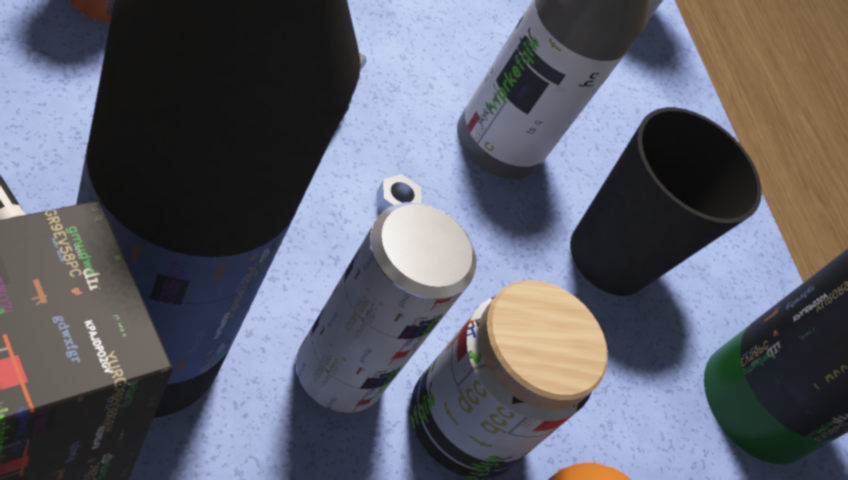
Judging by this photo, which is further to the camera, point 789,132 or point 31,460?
point 789,132

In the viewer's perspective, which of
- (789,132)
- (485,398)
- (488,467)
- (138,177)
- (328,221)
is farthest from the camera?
(789,132)

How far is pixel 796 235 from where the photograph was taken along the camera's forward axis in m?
2.158

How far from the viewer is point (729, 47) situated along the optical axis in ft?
8.097

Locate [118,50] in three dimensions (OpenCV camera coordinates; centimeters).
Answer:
(-10.1, -6.3, 33.0)

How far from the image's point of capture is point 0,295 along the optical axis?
309mm

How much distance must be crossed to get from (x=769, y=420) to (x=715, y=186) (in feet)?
0.500

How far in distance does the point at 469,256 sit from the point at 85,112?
271 millimetres

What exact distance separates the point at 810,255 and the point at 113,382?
2.051m

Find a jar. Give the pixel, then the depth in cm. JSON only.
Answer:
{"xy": [508, 379], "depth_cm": 47.9}

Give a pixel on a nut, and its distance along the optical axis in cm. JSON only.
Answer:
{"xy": [399, 189], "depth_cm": 64.6}

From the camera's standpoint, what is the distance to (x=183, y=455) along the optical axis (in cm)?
50.2

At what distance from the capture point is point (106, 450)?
1.156 feet

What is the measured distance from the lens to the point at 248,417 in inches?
20.72

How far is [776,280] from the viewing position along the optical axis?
2.447 ft

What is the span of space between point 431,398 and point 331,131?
21.6cm

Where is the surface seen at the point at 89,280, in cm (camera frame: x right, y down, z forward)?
(-10.8, 1.3, 32.3)

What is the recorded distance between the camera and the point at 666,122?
63.7cm

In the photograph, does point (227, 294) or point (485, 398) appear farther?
point (485, 398)
